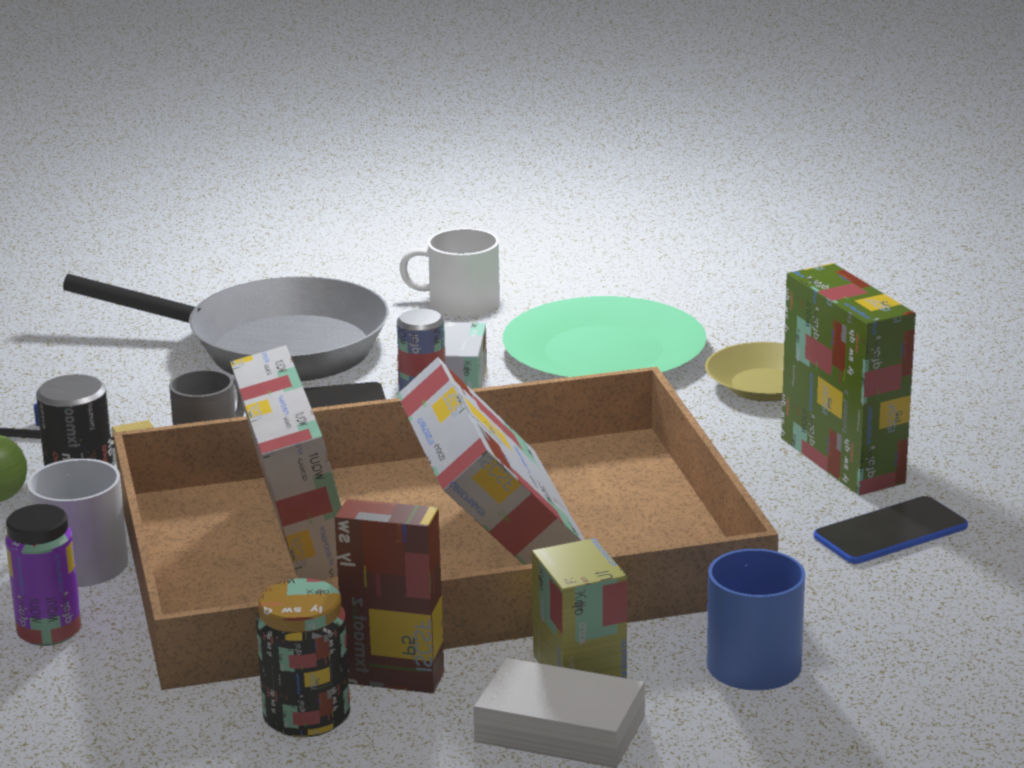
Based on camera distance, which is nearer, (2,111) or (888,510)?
(888,510)

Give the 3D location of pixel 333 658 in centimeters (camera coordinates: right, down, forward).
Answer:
(-15.8, 24.2, 213.0)

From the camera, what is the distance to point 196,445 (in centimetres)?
257.2

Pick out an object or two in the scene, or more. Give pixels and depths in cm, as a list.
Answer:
- plate (603, 336): 292.6 cm
- can (74, 419): 254.9 cm

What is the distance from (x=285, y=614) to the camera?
6.917ft

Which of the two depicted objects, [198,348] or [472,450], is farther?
[198,348]

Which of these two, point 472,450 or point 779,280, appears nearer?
point 472,450

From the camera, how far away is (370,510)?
217.1 cm

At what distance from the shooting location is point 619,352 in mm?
2883

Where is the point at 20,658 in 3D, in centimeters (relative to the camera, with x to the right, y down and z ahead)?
(-46.6, 26.0, 228.7)

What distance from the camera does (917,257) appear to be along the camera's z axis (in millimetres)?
3146

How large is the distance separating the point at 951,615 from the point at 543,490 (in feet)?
1.371

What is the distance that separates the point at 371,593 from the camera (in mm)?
2186

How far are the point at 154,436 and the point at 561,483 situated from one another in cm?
43.5

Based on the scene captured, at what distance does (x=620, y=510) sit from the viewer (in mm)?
2526

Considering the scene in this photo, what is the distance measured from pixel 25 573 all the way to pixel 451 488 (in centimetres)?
40.9

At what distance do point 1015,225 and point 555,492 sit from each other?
1.048 meters

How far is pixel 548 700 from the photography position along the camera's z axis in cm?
213.5
